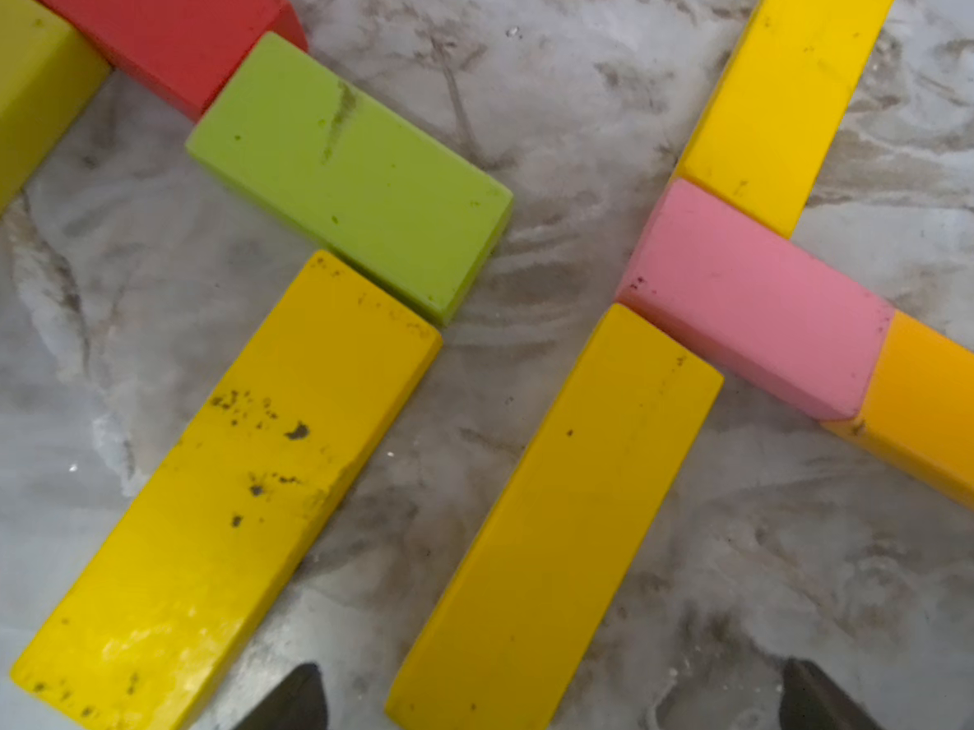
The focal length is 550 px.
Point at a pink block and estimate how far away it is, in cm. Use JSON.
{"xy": [753, 298], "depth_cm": 12.5}
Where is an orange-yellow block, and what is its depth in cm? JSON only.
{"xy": [967, 420], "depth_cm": 13.1}
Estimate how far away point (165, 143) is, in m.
0.123
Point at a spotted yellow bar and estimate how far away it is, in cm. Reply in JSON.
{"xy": [231, 504], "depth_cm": 10.5}
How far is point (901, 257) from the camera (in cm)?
15.0
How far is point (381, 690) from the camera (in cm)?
11.9
